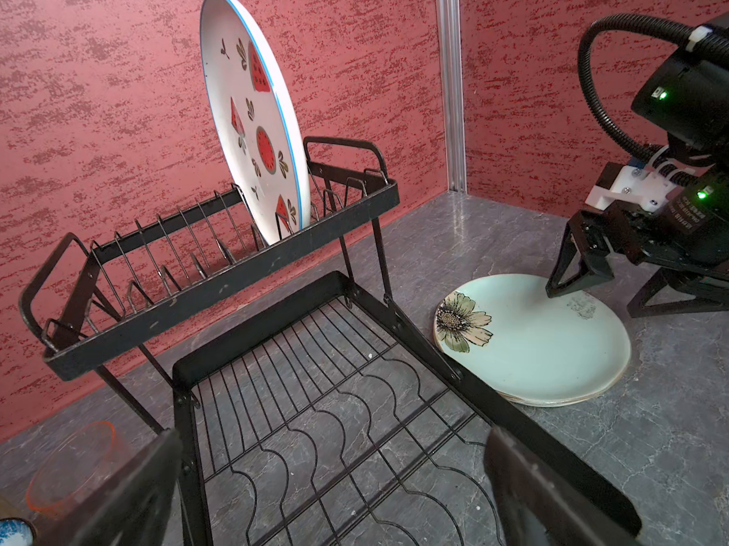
Query: To be horizontally centred in the wrist-camera photo, does the white watermelon plate located at (253, 123) need to move right or left?
Result: Right
Query: If the robot picked up the pale green flower plate located at (532, 341), which way would it have to carry it in the image to reach the white watermelon plate located at (253, 123), down or up?
Result: Up
Query: Is the claw currently positioned left of the pale green flower plate located at (532, 341)? (yes/no)
Result: Yes
Query: do the fingertips overshoot the white watermelon plate located at (253, 123) when the gripper goes 20 cm forward? (yes/no)
Result: No
